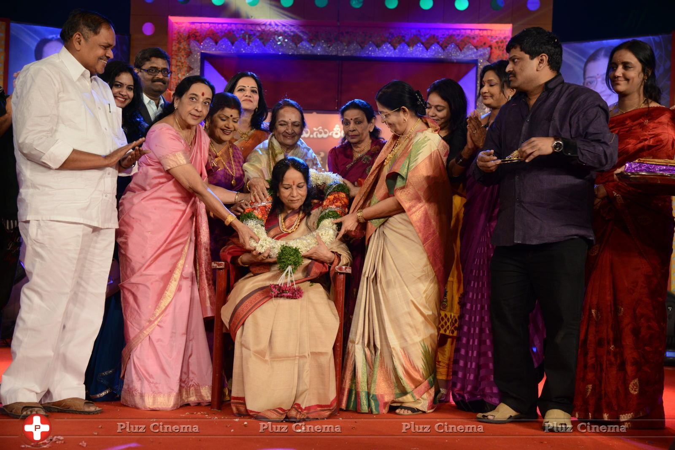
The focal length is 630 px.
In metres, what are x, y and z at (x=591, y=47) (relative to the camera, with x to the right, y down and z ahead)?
(2.94, -2.05, 7.28)

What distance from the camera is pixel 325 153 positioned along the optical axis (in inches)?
306

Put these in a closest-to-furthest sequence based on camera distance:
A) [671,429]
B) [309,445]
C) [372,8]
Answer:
[309,445], [671,429], [372,8]

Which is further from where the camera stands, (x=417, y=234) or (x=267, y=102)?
(x=267, y=102)

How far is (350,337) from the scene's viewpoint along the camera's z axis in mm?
3676

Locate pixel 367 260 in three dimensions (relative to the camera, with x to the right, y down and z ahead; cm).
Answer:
(18, 21, 375)

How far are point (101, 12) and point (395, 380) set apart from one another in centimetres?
629

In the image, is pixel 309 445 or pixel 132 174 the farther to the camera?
pixel 132 174

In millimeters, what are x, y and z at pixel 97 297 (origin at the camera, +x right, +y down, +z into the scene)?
(-1298, 392, 3404)

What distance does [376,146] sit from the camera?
14.5ft

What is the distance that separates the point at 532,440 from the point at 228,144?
2.60 m

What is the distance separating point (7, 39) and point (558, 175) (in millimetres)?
6362

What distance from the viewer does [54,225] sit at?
3.11m

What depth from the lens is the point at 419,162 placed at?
144 inches

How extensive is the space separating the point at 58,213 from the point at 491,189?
239cm

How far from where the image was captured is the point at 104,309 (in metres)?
3.81

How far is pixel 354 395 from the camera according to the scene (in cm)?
358

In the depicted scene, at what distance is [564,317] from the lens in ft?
10.0

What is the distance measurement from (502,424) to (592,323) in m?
0.74

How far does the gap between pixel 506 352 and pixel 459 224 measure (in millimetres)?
1002

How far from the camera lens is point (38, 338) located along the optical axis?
10.2 ft

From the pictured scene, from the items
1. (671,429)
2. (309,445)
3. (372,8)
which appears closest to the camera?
(309,445)

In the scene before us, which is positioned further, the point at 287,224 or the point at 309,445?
the point at 287,224
